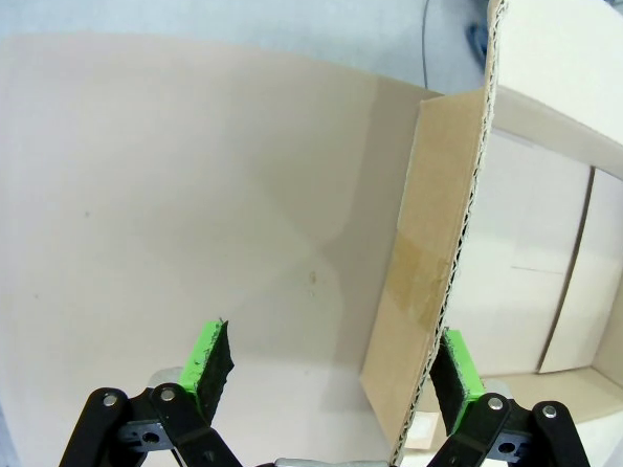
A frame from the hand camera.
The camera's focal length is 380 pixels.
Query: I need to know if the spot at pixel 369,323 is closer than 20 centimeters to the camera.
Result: No
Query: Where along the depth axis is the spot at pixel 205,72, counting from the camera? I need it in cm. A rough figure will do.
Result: 27 centimeters
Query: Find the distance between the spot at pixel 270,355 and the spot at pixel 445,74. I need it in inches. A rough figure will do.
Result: 11 inches
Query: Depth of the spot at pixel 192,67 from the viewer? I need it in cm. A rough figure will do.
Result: 26 centimeters
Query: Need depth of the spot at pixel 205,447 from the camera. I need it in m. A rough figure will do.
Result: 0.07 meters
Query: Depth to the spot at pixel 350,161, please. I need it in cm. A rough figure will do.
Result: 30 centimeters
